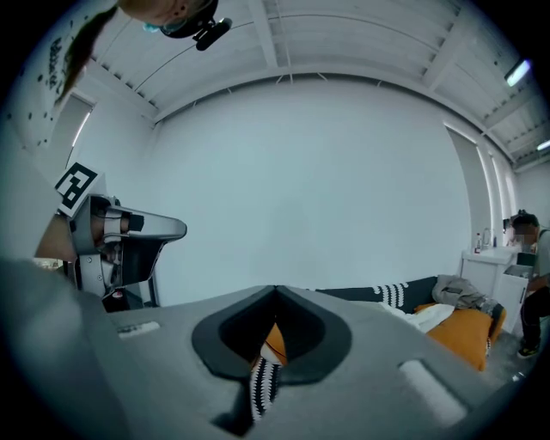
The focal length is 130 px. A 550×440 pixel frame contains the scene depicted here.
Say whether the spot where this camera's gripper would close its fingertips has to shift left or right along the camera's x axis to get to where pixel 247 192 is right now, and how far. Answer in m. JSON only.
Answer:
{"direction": "left", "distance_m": 0.215}

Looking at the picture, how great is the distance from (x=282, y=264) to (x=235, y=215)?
1.632ft

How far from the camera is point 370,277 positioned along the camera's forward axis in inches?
29.27

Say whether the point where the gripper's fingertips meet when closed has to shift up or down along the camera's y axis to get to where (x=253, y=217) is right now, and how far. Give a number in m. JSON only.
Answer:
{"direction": "up", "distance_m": 0.074}

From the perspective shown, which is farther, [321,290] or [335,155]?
[335,155]

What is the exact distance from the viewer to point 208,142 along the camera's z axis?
1104 mm

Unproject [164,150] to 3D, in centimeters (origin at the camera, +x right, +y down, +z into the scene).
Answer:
(-143.3, -89.9, 123.9)

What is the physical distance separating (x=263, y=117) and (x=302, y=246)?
1.191 meters

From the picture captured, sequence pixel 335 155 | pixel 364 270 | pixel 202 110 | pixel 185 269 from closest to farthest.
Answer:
pixel 364 270
pixel 335 155
pixel 185 269
pixel 202 110

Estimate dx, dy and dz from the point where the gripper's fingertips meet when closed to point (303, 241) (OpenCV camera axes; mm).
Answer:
(194, 90, 751)

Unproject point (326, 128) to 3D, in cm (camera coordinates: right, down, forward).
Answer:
(42.2, -76.7, 90.4)

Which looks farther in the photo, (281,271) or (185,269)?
(185,269)

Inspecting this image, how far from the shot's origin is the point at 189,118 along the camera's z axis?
1229mm

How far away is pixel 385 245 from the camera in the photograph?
74.6cm

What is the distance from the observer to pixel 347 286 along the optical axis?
30.24 inches

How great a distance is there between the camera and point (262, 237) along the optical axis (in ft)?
2.978

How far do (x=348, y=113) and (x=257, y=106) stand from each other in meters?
0.875

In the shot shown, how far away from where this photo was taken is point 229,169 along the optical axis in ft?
3.336

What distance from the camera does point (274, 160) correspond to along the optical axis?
0.956 m

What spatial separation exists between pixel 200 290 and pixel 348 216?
131.2 cm

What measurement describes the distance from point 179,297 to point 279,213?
126.4cm

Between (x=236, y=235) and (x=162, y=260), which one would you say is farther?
(x=162, y=260)

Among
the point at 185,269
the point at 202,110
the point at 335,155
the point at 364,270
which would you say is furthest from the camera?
the point at 202,110

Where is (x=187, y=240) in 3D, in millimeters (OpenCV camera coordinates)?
(-787, 174, 1020)

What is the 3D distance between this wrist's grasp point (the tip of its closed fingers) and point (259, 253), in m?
0.820

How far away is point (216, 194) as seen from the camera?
1.013m

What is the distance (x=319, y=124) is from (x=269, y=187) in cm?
70.9
